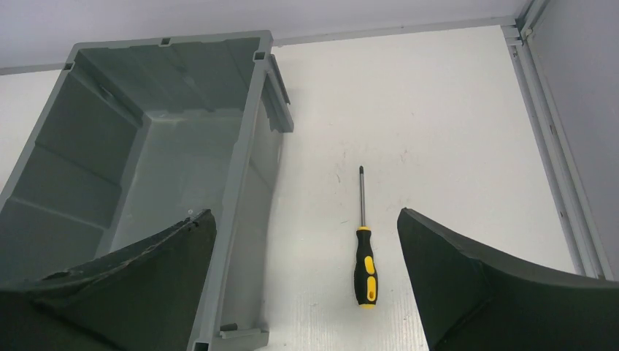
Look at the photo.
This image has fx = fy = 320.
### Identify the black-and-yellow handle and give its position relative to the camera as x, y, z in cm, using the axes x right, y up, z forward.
(7.0, -12.5, 39.2)

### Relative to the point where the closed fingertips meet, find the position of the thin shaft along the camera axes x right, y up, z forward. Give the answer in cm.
(7.8, 0.2, 31.9)

